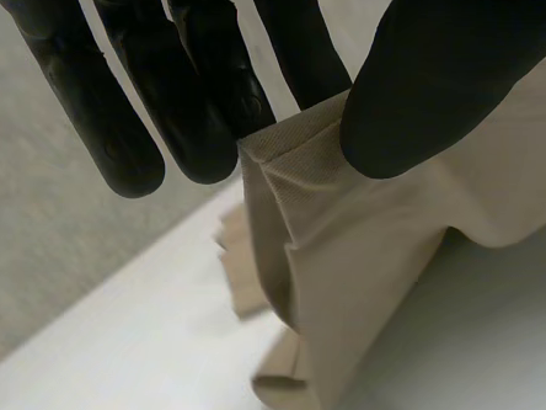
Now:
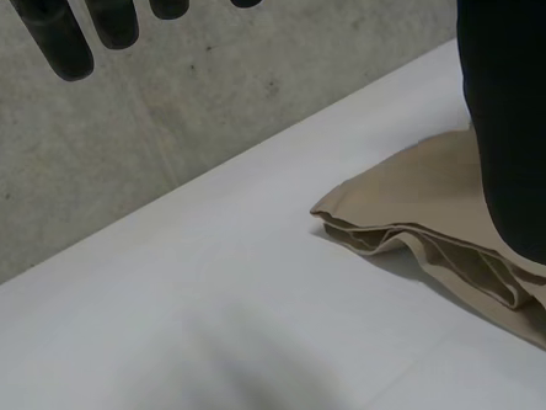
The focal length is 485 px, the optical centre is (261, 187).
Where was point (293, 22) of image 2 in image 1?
out of view
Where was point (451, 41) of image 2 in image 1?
out of view
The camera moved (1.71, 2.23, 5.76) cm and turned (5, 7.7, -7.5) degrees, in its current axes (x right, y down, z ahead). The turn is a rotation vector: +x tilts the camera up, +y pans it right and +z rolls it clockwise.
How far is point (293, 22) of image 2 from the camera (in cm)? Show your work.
Same point in image 1: out of view, so can't triangulate
Depth ≈ 78.1 cm
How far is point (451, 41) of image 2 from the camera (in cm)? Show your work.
Same point in image 1: out of view, so can't triangulate
Depth ≈ 93.4 cm
